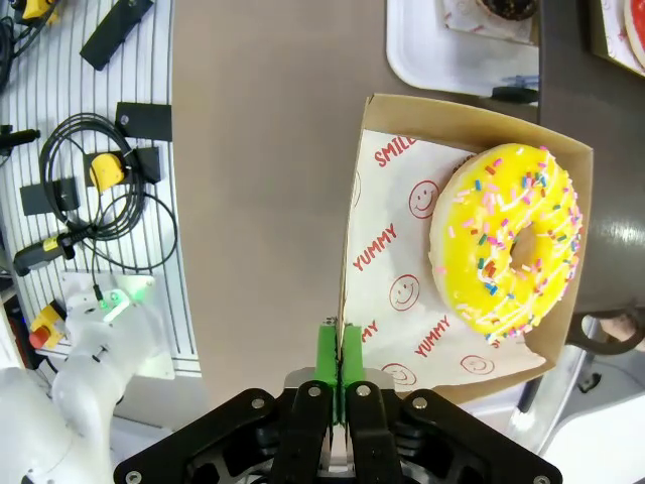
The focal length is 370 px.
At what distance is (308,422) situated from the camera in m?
0.089

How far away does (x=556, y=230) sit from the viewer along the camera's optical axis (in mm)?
151

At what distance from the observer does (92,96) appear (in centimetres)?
51.1

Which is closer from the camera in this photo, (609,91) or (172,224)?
(609,91)

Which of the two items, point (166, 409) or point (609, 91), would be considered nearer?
point (609, 91)

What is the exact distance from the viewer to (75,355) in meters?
0.472

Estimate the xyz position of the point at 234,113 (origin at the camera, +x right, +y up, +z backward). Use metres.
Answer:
(-0.105, 0.160, -0.401)

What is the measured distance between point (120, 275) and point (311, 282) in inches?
15.41

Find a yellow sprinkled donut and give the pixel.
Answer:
[509,242]

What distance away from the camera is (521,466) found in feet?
0.223

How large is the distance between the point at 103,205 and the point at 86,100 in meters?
0.195

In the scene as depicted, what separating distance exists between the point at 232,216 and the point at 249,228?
0.086 feet

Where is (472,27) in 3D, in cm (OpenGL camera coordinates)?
(17.8, 26.6, -35.6)

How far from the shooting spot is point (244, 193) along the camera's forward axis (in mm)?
434

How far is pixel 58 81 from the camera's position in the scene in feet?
1.619

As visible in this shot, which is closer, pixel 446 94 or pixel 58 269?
pixel 446 94

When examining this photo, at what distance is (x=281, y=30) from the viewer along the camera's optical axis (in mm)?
369

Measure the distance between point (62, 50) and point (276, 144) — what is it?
0.490 metres
